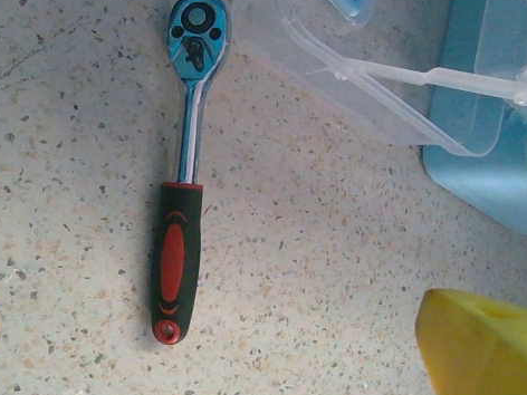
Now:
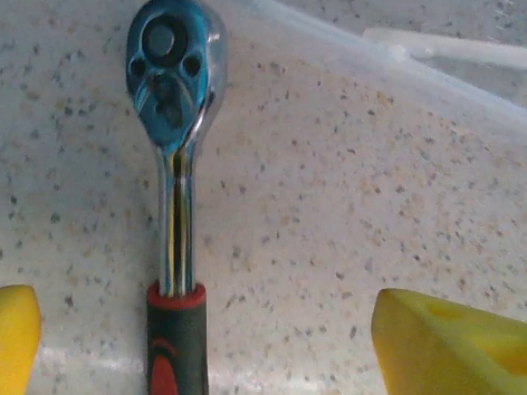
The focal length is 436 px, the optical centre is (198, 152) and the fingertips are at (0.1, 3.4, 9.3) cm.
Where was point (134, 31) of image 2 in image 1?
[176, 10]
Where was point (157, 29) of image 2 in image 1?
[195, 9]
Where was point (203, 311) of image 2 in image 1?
[201, 199]
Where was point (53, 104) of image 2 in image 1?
[111, 47]
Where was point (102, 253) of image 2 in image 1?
[129, 157]
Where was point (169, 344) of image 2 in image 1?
[182, 214]
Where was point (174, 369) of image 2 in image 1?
[184, 235]
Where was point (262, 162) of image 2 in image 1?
[234, 116]
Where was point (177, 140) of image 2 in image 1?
[199, 79]
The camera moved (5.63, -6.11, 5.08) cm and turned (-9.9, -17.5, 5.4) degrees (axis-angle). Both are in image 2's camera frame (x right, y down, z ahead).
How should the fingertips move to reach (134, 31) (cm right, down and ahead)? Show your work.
In image 1: (176, 10)
Lens distortion: small
Corrected for the turn = (176, 10) rotated by (9.9, 17.5, -5.4) degrees = (297, -89)
Parallax in x = 297 - 134 = 163 px
Pixels from centre = 297 - 198 = 99 px
Depth = (focal length * move right - pixels from centre * move ahead) / parallax = (436 * 5.63 - 99 * 5.08) / 163 = (2454.68 - 502.92) / 163 = 1951.76 / 163 = 12.0 cm
Right of the camera = (x - centre x) * depth / focal length = (134 - 198) * 12.0 / 436 = -1.8 cm
Down from the camera = (y - centre y) * depth / focal length = (31 - 152) * 12.0 / 436 = -3.3 cm
Offset = (right, down, depth) - fingertips = (-1.8, -3.3, 12.0) - (0.1, 3.4, 9.3) = (-1.9, -6.7, 2.7) cm
Would the fingertips close on that exact spot? no
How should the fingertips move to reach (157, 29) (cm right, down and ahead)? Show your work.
In image 1: (195, 9)
Lens distortion: small
Corrected for the turn = (195, 9) rotated by (9.9, 17.5, -5.4) degrees = (318, -95)
Parallax in x = 318 - 157 = 161 px
Pixels from centre = 318 - 198 = 120 px
Depth = (focal length * move right - pixels from centre * move ahead) / parallax = (436 * 5.63 - 120 * 5.08) / 161 = (2454.68 - 609.6) / 161 = 1845.08 / 161 = 11.5 cm
Right of the camera = (x - centre x) * depth / focal length = (157 - 198) * 11.5 / 436 = -1.1 cm
Down from the camera = (y - centre y) * depth / focal length = (29 - 152) * 11.5 / 436 = -3.2 cm
Offset = (right, down, depth) - fingertips = (-1.1, -3.2, 11.5) - (0.1, 3.4, 9.3) = (-1.2, -6.6, 2.2) cm
Would the fingertips close on that exact spot? no
